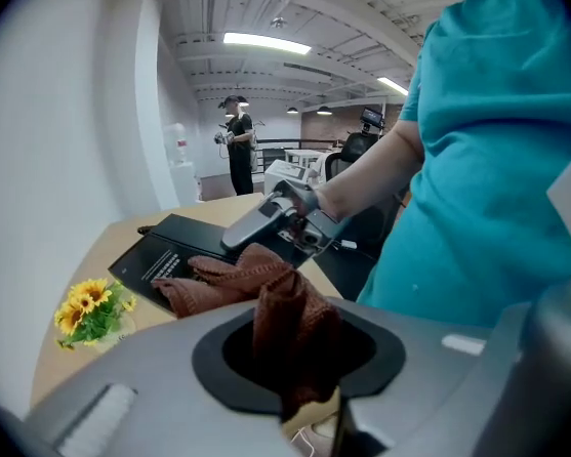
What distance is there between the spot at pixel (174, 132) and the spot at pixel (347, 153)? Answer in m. Looks like 1.739 m.
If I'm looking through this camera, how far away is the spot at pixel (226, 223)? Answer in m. It's 0.667 m away.
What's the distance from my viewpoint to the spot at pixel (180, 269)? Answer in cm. Depth: 13.3 cm.
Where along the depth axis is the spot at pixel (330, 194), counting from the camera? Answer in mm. 245 mm or so.
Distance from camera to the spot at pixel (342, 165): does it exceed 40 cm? Yes
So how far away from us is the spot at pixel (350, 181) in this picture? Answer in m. Depth: 0.242 m.
